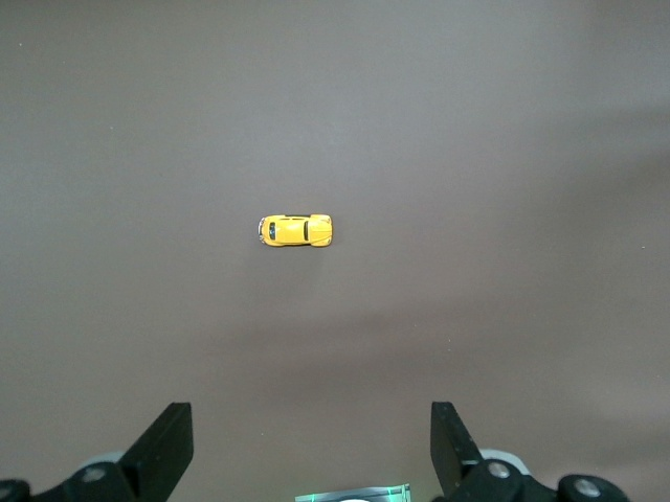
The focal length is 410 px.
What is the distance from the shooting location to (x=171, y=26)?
1.926ft

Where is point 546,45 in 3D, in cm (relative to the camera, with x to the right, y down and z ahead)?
(30.9, -31.1, 59.5)

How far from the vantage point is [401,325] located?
2.122 ft

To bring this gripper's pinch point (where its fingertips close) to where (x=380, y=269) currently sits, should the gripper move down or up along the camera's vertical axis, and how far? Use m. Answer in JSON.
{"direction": "up", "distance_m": 0.041}

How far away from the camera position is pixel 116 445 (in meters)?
0.67

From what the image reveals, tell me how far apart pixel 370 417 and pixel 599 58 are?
0.66 m

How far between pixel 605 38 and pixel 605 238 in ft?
0.98

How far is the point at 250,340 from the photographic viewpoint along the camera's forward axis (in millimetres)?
647

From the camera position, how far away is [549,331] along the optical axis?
0.65 metres

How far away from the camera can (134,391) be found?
656 mm

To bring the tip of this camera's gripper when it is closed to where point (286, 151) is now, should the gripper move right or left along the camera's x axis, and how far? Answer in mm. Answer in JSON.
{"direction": "left", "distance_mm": 68}

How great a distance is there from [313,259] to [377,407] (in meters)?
0.27

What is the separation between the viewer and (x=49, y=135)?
605 millimetres

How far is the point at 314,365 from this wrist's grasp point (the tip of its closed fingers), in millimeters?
503

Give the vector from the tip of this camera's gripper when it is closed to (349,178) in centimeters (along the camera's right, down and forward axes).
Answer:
(2.7, -18.0, 45.3)

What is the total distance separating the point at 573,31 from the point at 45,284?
0.89 metres

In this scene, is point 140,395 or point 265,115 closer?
point 265,115

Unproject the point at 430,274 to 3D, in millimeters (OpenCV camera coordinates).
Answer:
(145, 30, 637)

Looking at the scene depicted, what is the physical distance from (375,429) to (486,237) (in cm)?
35.9

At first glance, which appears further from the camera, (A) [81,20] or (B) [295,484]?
(B) [295,484]

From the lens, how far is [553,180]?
2.035ft

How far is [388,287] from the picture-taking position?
0.64 m

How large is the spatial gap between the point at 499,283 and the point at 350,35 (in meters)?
0.44

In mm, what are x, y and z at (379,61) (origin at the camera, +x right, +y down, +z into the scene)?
(61, -287, 596)

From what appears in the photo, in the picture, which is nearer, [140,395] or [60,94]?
[60,94]
